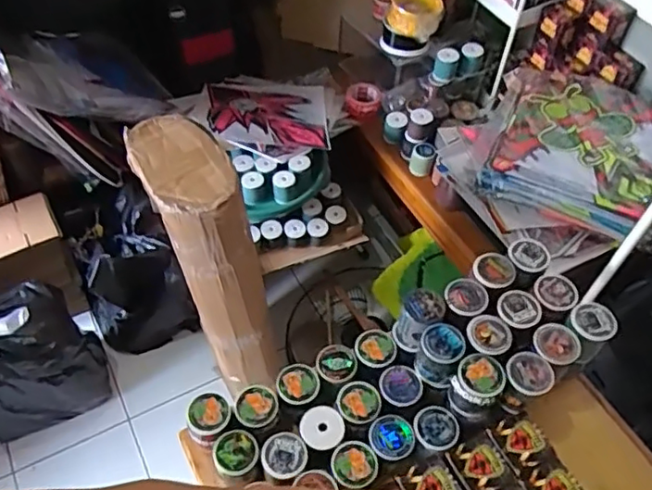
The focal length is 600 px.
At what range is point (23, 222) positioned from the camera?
154.6 cm

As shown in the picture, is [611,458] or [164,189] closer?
[611,458]

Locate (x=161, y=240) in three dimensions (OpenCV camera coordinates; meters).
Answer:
(-0.413, -0.012, 1.501)

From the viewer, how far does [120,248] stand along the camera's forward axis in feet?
5.22

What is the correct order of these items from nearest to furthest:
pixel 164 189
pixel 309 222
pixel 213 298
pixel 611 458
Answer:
pixel 611 458, pixel 164 189, pixel 213 298, pixel 309 222

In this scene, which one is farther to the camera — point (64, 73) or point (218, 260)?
point (64, 73)

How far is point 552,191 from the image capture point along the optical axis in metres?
1.26

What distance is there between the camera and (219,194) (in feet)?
3.21

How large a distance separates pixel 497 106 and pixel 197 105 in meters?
0.79

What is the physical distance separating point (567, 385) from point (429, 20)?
982 mm

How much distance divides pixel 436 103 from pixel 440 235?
360 millimetres

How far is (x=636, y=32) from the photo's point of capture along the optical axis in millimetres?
1444

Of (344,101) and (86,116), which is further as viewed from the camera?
(344,101)

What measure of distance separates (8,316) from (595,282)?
49.98 inches

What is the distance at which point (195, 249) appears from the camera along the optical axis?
1.02 metres

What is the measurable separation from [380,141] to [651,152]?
0.64 metres

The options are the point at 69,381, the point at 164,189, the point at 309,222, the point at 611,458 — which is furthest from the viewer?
the point at 309,222

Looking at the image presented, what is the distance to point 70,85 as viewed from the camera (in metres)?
1.41

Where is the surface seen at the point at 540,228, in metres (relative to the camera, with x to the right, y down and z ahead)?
(0.436, -0.034, 1.248)

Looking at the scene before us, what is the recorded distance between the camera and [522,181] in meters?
1.28

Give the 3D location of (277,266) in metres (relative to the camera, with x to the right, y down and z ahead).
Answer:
(-0.130, 0.057, 1.604)

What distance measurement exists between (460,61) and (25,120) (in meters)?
1.08

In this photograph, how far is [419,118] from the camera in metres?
1.53
